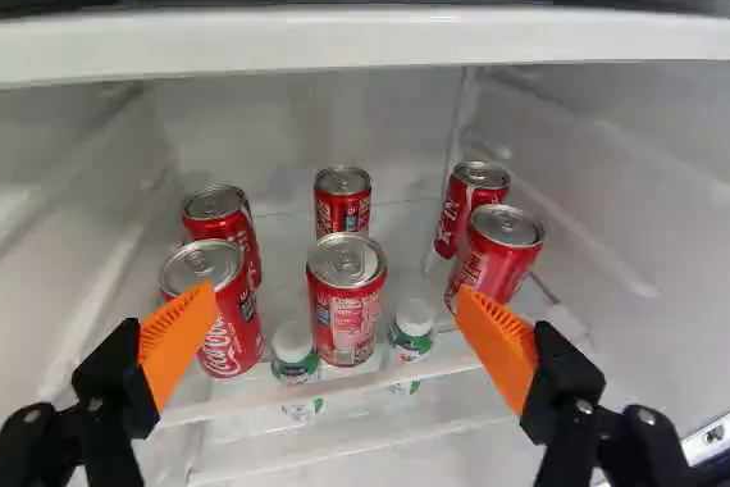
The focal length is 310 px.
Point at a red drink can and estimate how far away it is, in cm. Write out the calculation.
Pixel: (341, 187)
Edge pixels: (314, 202), (369, 202)
Span in the image = 369 − 314 = 55 px
Physical span ≈ 5.3 cm
Depth = focal length × physical span / span in the image = 310 × 5.3 / 55 = 29.9 cm
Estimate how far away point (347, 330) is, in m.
0.219
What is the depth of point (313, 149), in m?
0.413
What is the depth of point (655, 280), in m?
0.214
